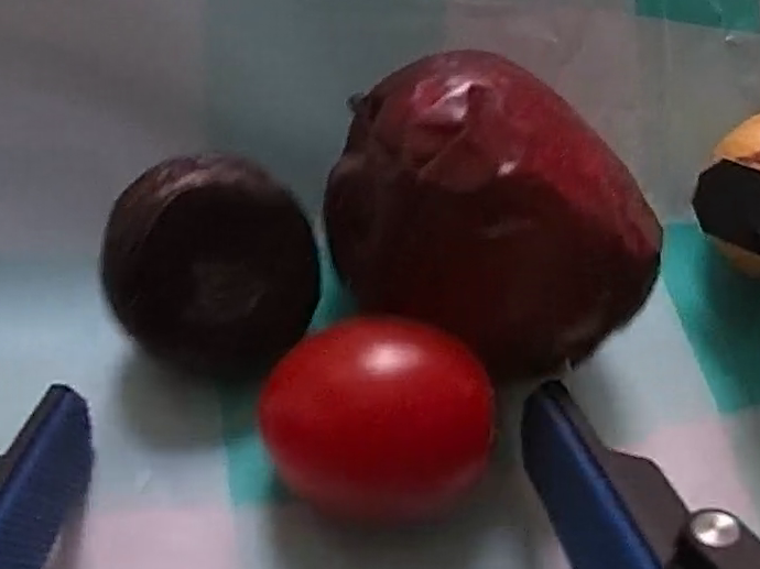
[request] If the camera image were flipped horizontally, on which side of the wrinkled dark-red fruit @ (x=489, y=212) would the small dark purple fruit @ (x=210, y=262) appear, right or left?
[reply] right
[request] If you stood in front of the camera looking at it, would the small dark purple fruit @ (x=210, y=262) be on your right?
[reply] yes
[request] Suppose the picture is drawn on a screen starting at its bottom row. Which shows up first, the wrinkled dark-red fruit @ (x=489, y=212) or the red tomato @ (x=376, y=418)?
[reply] the red tomato
